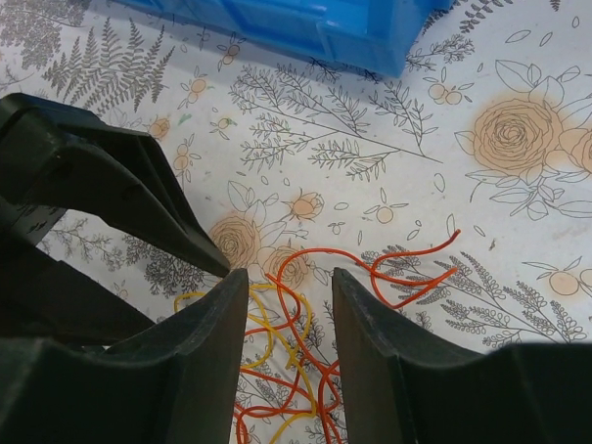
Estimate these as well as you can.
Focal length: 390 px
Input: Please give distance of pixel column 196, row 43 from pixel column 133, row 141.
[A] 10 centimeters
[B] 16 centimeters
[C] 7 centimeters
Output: [B]
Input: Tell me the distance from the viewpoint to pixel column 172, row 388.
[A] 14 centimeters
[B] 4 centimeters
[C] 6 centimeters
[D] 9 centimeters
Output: [C]
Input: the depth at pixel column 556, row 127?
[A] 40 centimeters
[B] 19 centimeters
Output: [B]
